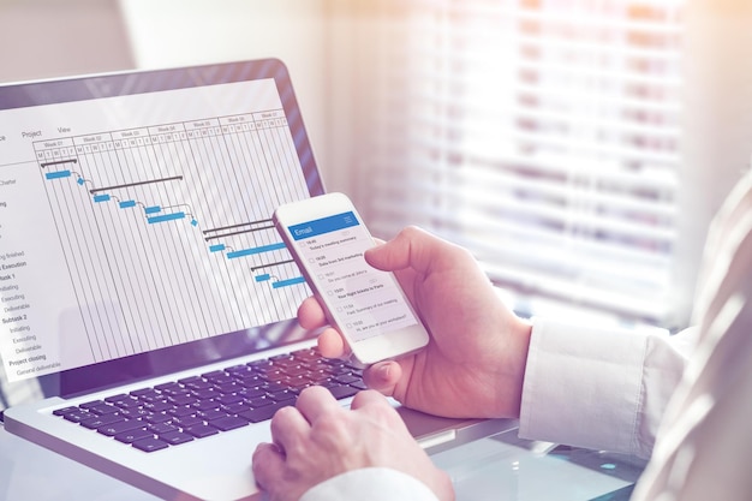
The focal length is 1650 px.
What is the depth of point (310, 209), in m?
1.153
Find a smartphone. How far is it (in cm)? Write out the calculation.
Position in the image: (350, 278)
Edge pixels: (299, 201), (400, 355)
Span in pixels = sqrt((400 - 299)^2 + (355 - 201)^2) = 184 px
Real span: about 12.7 cm
Depth = focal length * real span / span in pixels = 1650 * 12.7 / 184 = 113.9 cm
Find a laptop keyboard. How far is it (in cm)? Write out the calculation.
Position in the image: (212, 399)
Edge pixels: (53, 413), (360, 370)
Span in pixels = sqrt((360 - 53)^2 + (413 - 370)^2) = 310 px
Real span: about 21.3 cm
Depth = focal length * real span / span in pixels = 1650 * 21.3 / 310 = 113.4 cm
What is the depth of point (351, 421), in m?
1.009
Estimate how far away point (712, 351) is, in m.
0.703
